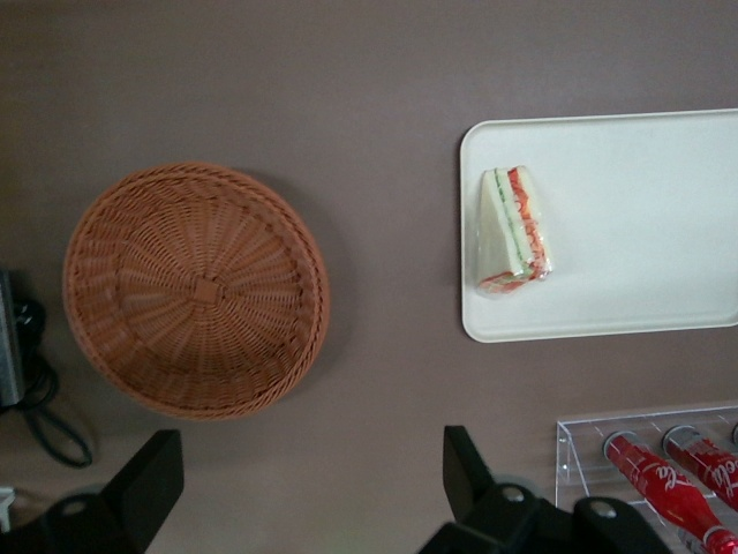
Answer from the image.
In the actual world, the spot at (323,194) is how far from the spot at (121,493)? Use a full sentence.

Measured in 3D, the distance from the spot at (323,194) to the spot at (121,493) is 44.9 centimeters.

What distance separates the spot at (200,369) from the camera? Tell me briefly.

The spot at (200,369) is at a depth of 56.0 centimeters.

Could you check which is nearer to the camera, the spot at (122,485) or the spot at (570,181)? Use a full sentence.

Looking at the spot at (122,485) and the spot at (570,181), what sits nearer the lens is the spot at (122,485).

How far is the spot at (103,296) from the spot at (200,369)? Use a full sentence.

The straight-line distance between the spot at (103,296) and the spot at (200,369) is 14.2 centimeters.

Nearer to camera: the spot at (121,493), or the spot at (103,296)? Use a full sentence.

Looking at the spot at (121,493) and the spot at (103,296), what sits nearer the lens is the spot at (121,493).

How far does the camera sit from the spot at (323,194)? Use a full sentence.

The camera is separated from the spot at (323,194) by 53.0 centimeters.

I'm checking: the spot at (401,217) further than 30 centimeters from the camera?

yep

